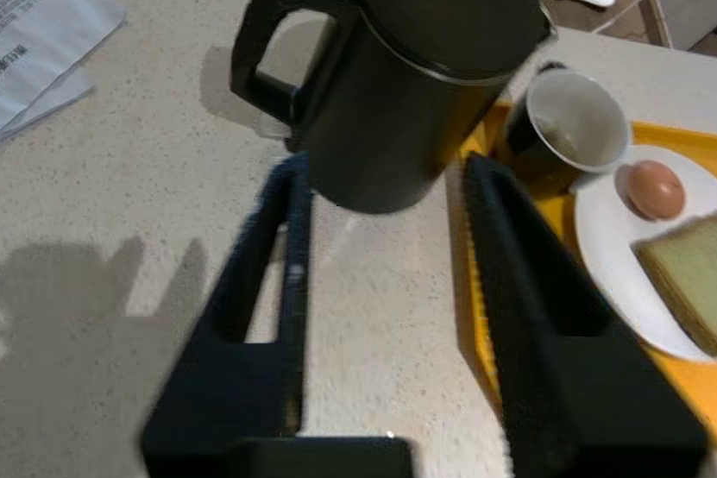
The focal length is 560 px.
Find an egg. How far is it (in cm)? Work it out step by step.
Position in the image: (657, 191)
Endpoints: (626, 190), (683, 190)
Size in pixels = 683 - 626 = 57 px
Real size ≈ 4.8 cm
Depth = focal length * real size / size in pixels = 560 * 4.8 / 57 = 47.2 cm
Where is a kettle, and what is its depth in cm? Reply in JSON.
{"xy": [437, 27], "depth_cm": 31.1}
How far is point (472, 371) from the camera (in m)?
0.423
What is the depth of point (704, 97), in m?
0.619
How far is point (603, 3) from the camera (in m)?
1.936
